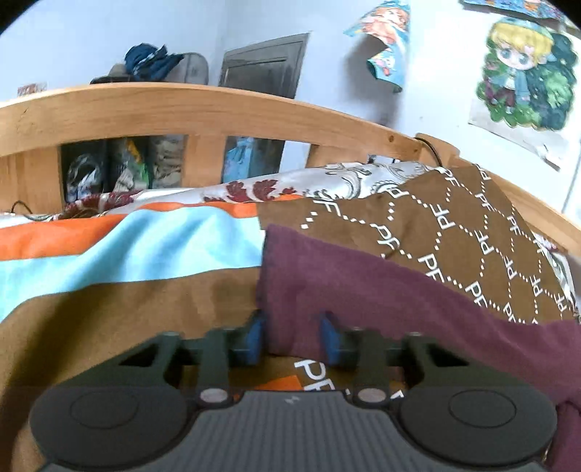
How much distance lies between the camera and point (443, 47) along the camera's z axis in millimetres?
478

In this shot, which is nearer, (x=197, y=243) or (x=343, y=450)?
(x=343, y=450)

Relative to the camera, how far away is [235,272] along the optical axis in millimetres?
155

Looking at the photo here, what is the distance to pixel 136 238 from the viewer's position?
13.0cm

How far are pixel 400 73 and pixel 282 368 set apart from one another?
65.9 centimetres

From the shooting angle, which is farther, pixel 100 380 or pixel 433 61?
pixel 433 61

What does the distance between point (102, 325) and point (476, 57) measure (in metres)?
0.814

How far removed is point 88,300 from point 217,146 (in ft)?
0.727

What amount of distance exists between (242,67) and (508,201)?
1538mm

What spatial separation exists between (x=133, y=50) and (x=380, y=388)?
203.5cm

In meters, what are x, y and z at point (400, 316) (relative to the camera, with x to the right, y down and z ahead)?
(0.079, 0.048, 0.186)

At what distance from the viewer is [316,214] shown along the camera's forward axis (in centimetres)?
21.9

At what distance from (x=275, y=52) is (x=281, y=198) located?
4.025 ft

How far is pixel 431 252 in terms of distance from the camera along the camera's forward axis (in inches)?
10.22

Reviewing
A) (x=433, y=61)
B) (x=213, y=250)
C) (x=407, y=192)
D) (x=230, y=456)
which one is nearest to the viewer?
(x=230, y=456)

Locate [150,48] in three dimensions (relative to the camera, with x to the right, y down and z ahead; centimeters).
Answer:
(-87.2, -123.3, 112.0)

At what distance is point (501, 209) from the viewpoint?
0.320 metres

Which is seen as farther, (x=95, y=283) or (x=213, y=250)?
(x=213, y=250)

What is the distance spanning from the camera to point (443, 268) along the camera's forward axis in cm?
25.5

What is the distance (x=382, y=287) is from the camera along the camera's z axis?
191mm

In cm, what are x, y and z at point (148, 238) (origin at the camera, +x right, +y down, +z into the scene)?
(-8.1, -0.7, 13.5)

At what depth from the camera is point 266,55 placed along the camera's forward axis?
3.605ft

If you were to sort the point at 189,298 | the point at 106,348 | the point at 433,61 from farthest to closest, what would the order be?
the point at 433,61, the point at 189,298, the point at 106,348
